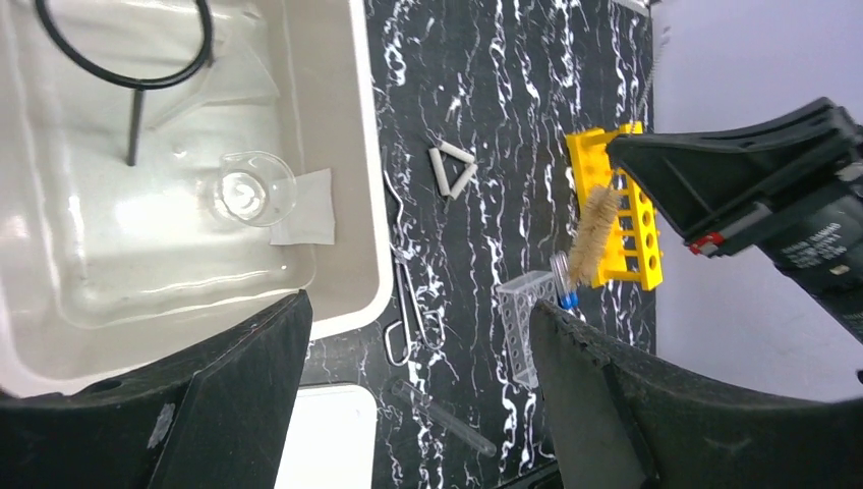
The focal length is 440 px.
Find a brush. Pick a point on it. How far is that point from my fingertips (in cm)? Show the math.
Where the fingertips would meet: pixel (416, 301), depth ≈ 14.9 cm
Brush: pixel (600, 209), depth ≈ 33.9 cm
Forward = object depth - fingertip depth = 33.9 - 14.9 = 19.0 cm
Right of the fingertips ≈ 13.9 cm
Down from the fingertips ≈ -4.8 cm
Total distance = √(forward² + right² + down²) = √(19.0² + 13.9² + (-4.8)²) = 24.0 cm
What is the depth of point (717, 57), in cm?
72.6
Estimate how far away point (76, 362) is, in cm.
22.8
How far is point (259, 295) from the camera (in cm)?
35.9
